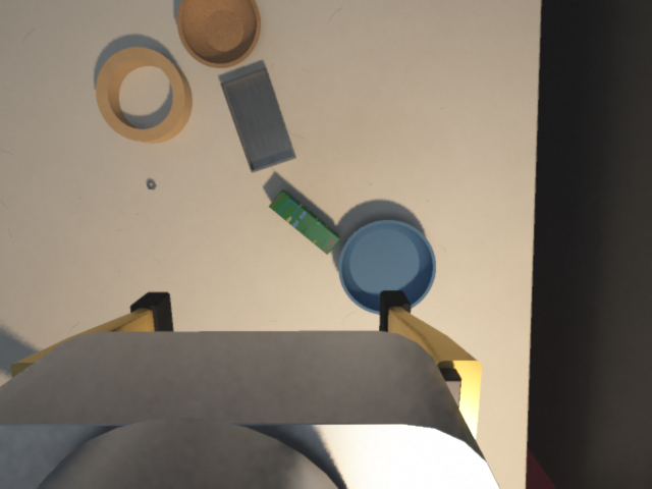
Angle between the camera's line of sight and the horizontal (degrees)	81
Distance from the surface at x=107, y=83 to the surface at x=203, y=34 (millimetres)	123
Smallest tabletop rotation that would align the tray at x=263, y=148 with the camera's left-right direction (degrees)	72
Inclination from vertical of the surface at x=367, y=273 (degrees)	90
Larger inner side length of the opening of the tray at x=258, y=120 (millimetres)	102
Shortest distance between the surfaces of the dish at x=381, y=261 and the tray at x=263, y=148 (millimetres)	113
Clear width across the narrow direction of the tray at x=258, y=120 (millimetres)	52
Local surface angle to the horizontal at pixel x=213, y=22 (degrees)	0
